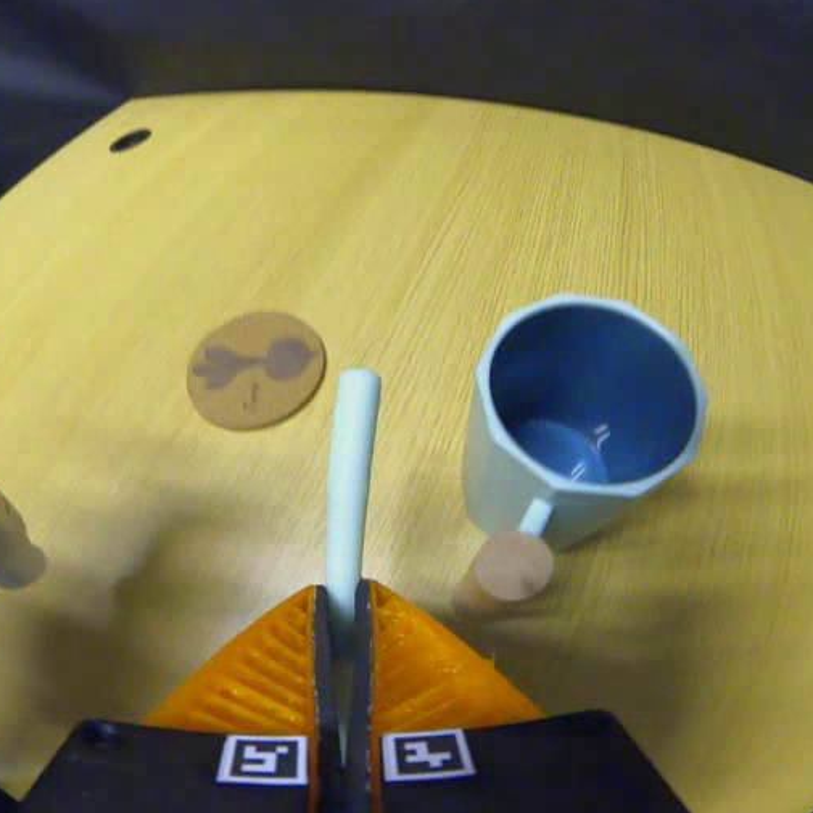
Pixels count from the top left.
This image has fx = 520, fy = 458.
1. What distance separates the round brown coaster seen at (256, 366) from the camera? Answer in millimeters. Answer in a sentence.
The round brown coaster seen at (256, 366) has a depth from the camera of 305 millimeters.
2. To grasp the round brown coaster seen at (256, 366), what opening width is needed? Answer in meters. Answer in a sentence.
To grasp the round brown coaster seen at (256, 366), the gripper must open about 0.087 meters.
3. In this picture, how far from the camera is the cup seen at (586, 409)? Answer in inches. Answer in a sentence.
The cup seen at (586, 409) sits 8.9 inches from the camera.
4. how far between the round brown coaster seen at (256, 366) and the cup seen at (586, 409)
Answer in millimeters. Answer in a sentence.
The vector from the round brown coaster seen at (256, 366) to the cup seen at (586, 409) has a length of 187 millimeters.
